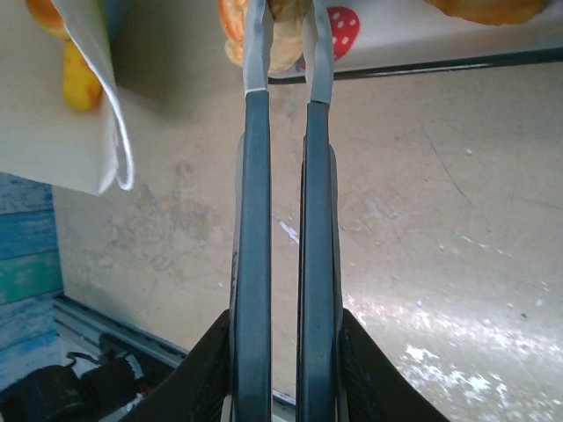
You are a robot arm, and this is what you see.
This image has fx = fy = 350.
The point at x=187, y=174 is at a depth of 37cm.
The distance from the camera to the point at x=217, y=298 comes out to 36cm.
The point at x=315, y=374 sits 6cm from the camera.
